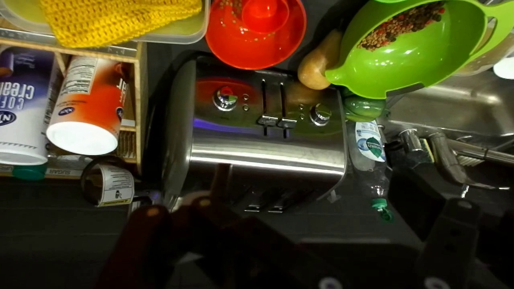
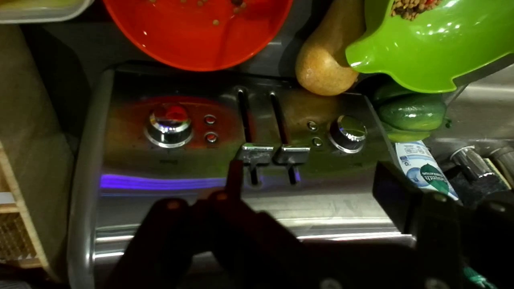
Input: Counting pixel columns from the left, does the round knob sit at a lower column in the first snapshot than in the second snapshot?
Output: yes
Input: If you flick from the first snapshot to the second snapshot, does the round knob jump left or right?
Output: right
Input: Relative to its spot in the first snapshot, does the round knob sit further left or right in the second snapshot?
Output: right
